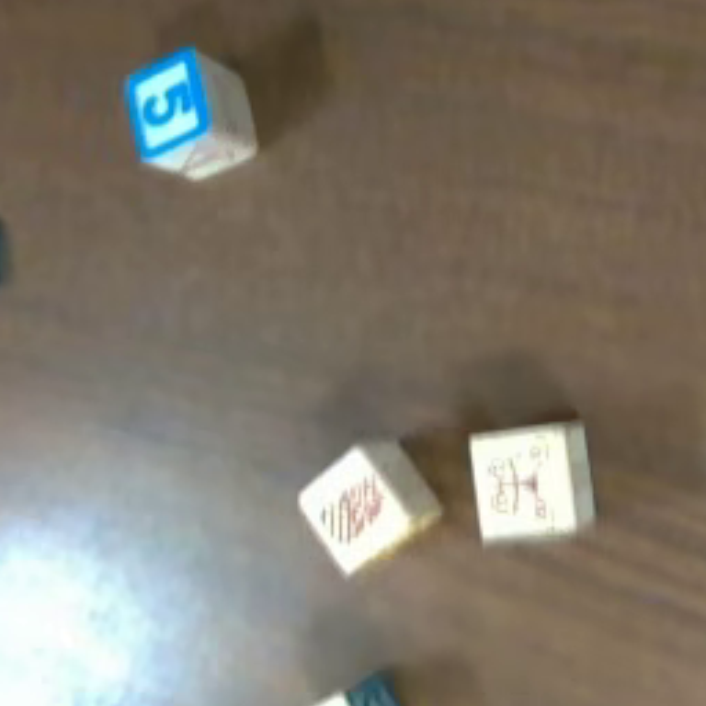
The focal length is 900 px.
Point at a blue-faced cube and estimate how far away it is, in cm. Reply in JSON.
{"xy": [183, 95], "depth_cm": 30.0}
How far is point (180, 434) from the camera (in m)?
0.350
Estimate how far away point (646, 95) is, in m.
0.271
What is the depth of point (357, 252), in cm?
31.4
